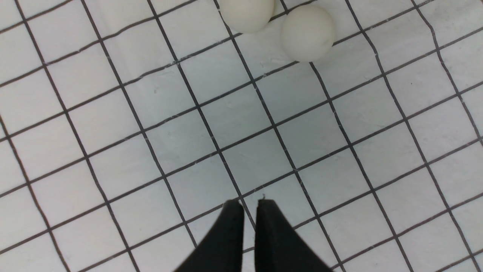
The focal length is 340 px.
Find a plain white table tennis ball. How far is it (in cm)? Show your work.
Location: (307, 36)
Edges: (281, 33), (334, 33)
Apparent size = 334 − 281 = 53 px
True size ≈ 3.8 cm
Distance from the camera = focal length × true size ÷ apparent size = 340 × 3.8 ÷ 53 = 24.4 cm
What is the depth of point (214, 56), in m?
0.27
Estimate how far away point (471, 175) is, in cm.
26.6
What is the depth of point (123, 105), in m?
0.26
